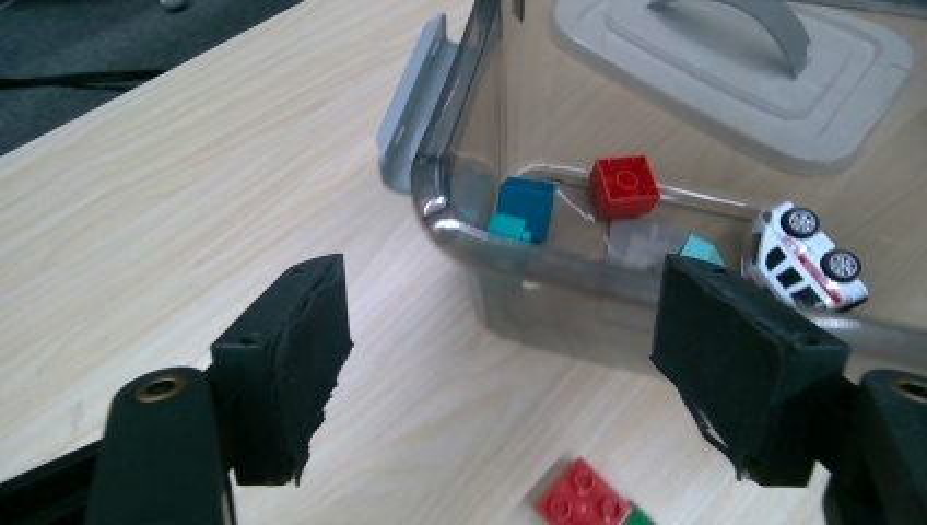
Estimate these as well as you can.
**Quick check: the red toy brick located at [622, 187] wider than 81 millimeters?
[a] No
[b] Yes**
a

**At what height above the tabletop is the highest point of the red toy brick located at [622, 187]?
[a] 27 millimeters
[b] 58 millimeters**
a

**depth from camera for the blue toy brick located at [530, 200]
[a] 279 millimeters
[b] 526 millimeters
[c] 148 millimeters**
a

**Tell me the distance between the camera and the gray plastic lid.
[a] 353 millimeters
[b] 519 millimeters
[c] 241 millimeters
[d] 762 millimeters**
a

